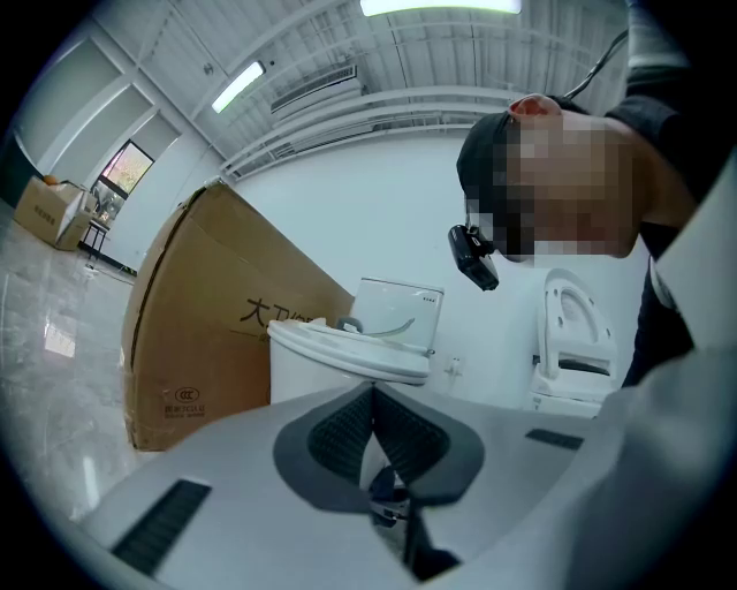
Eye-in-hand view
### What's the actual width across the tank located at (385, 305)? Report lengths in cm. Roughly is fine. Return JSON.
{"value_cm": 33}

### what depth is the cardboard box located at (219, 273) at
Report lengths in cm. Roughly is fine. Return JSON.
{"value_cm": 31}

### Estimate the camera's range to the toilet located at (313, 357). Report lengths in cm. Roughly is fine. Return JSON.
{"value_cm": 21}

